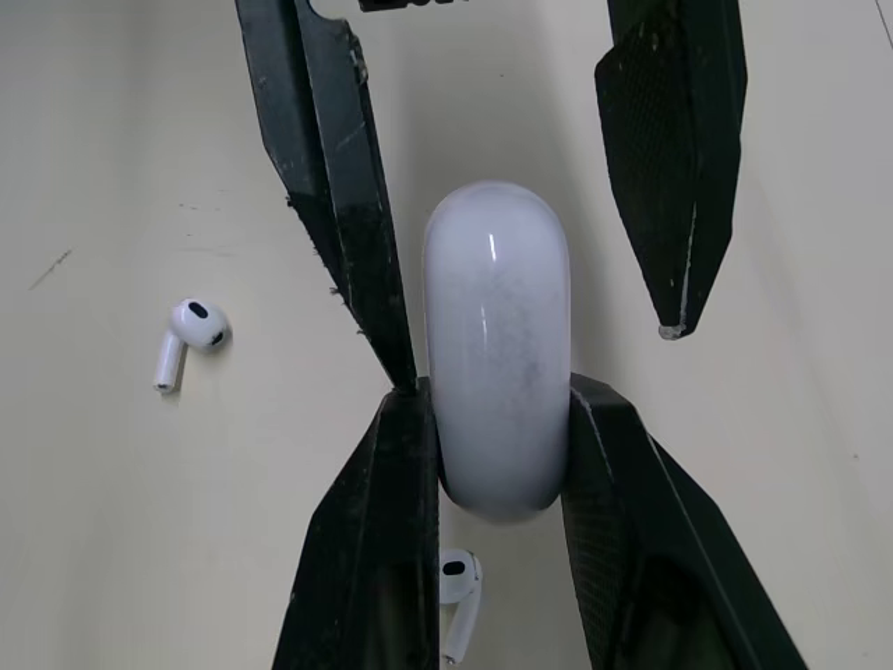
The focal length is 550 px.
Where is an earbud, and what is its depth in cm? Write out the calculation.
Location: (200, 327)
Endpoints: (156, 368), (216, 308)
Size in pixels = sqrt((216 - 156)**2 + (368 - 308)**2) = 85 px
Physical size ~ 2.6 cm
Distance from the camera = focal length * physical size / size in pixels = 550 * 2.6 / 85 = 16.8 cm
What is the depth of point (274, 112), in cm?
7.4
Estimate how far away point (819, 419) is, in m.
0.188
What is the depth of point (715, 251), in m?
0.086
